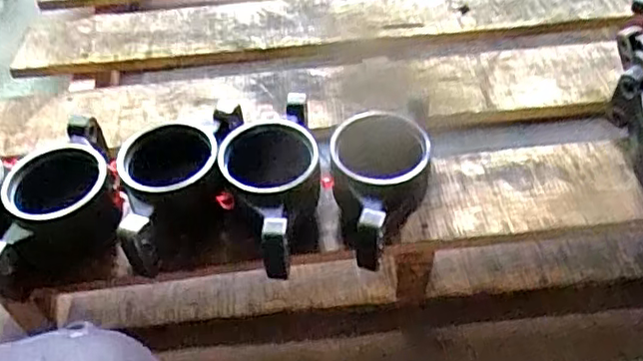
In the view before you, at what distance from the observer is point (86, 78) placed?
1021 millimetres

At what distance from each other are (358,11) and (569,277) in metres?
0.570

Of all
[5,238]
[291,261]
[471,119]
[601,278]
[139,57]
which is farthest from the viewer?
[139,57]

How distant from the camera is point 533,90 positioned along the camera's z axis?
94.7 cm

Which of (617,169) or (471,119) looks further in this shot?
(471,119)

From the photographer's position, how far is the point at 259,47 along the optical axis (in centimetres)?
109.5

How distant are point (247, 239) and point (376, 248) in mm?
156

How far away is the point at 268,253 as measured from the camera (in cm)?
73.1

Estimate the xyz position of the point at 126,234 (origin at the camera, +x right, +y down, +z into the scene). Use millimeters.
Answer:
(-206, 57, 650)

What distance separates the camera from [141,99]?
0.927m

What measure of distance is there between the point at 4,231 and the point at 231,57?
1.762 ft

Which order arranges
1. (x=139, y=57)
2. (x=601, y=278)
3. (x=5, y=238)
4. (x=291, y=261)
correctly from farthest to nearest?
(x=139, y=57)
(x=601, y=278)
(x=291, y=261)
(x=5, y=238)

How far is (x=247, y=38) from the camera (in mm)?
1095

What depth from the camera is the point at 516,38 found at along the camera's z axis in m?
1.120

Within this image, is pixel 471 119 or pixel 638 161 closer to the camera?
pixel 638 161

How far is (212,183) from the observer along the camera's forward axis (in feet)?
2.296

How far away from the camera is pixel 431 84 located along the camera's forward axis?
963 mm

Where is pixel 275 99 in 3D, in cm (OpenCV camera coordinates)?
(-7.3, -12.8, 96.9)

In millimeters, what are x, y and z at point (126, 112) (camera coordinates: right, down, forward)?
(-301, -105, 949)

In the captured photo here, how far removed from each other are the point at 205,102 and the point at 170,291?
0.302 meters

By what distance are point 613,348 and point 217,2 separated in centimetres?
96.9

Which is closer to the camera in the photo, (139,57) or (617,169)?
(617,169)

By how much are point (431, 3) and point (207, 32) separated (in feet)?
1.343
